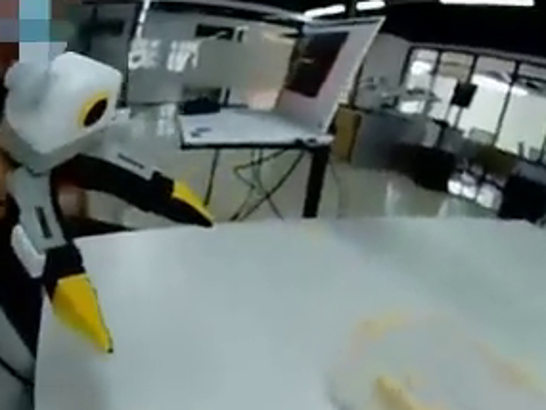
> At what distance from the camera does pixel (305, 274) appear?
542mm
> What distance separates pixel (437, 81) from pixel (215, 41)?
3214mm
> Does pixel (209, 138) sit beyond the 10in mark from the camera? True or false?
true
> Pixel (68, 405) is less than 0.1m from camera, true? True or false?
false
